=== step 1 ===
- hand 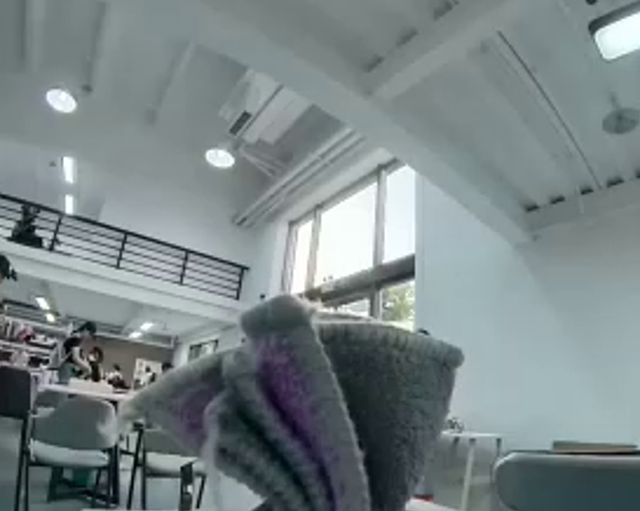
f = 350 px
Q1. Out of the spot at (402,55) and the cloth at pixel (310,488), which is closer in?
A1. The cloth at pixel (310,488).

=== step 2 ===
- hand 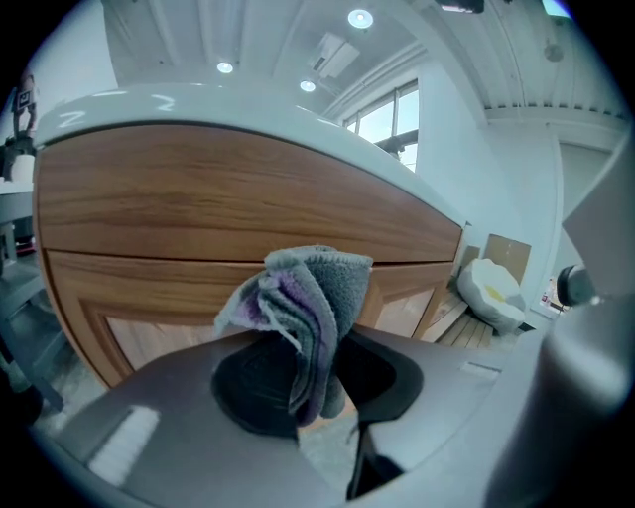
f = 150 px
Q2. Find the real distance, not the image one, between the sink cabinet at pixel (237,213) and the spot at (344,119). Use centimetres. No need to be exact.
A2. 704 centimeters.

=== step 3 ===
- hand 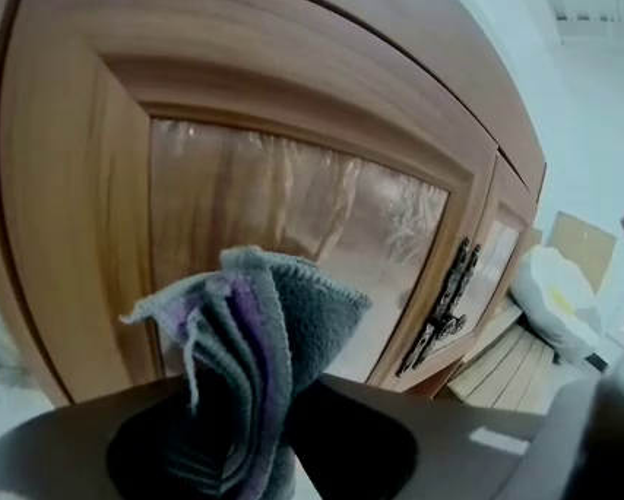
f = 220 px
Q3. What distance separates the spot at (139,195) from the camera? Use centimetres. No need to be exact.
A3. 5 centimeters.

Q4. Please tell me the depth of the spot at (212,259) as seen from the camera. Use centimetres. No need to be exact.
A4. 8 centimeters.

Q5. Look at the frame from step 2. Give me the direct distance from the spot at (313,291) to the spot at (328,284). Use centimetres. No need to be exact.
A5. 1 centimeter.

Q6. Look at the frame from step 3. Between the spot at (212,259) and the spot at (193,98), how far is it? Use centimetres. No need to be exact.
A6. 6 centimeters.

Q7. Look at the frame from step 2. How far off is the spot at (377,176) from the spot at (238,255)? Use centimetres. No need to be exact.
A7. 12 centimeters.

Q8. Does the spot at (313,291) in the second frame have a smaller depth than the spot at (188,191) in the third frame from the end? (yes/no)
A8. Yes.

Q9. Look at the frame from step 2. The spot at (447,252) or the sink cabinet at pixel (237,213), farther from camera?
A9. The spot at (447,252).

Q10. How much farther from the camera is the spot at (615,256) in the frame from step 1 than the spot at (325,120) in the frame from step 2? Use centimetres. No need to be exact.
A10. 225 centimeters.

